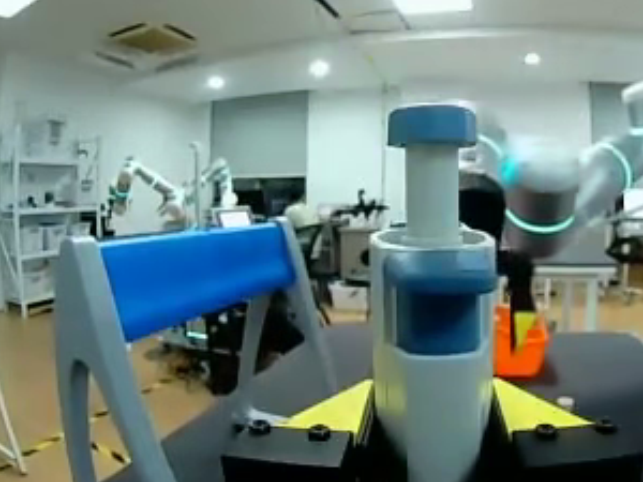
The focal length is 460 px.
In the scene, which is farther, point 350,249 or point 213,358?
point 350,249

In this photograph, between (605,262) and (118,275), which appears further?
(605,262)

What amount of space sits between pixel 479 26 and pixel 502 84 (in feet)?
5.287

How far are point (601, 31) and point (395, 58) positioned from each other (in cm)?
217.3

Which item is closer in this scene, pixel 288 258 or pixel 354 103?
pixel 288 258

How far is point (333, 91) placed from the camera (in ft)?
18.984

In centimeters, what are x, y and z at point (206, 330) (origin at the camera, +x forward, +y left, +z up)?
(212.9, 56.5, -43.0)

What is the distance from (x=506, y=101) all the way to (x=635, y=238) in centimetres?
228.9

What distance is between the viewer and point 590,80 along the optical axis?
15.262 feet

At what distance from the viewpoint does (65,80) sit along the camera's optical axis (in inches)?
168.34

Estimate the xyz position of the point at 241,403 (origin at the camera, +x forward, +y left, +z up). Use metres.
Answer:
(0.571, 0.113, -0.212)

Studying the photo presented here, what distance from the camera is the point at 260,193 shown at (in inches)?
243.18

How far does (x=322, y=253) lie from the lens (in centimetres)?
517.3

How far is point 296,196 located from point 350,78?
1.682 meters

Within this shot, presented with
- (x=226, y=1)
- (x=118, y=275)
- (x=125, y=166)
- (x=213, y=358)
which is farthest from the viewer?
(x=226, y=1)

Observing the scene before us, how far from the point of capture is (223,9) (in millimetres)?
3429

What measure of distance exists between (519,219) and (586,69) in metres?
4.890

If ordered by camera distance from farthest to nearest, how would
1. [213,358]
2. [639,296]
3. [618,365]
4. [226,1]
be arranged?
[639,296], [226,1], [213,358], [618,365]

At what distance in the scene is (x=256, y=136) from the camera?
20.242 ft

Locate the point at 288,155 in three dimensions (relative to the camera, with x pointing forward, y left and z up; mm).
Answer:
(6033, 464, 1132)

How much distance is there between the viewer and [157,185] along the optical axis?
9.490 ft

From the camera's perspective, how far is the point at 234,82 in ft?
17.859

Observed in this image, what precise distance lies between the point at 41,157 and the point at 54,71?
0.969m
